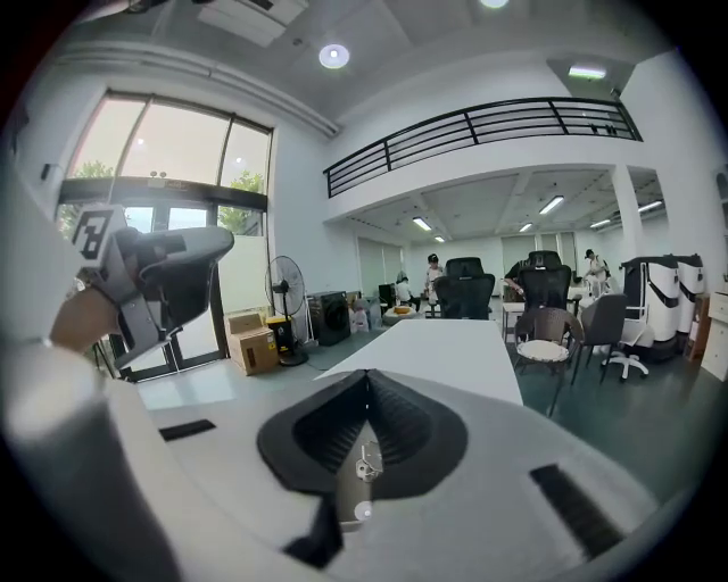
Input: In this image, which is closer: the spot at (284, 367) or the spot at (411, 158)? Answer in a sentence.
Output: For the spot at (284, 367) versus the spot at (411, 158), closer to the camera is the spot at (284, 367).
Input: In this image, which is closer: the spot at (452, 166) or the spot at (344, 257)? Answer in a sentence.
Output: For the spot at (452, 166) versus the spot at (344, 257), closer to the camera is the spot at (452, 166).
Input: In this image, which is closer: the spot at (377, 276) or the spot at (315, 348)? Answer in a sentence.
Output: For the spot at (377, 276) versus the spot at (315, 348), closer to the camera is the spot at (315, 348).
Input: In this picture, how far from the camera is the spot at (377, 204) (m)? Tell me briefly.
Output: The spot at (377, 204) is at a depth of 2.89 meters.
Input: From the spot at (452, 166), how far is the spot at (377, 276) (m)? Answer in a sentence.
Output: The segment joining the spot at (452, 166) and the spot at (377, 276) has a length of 3.80 meters.
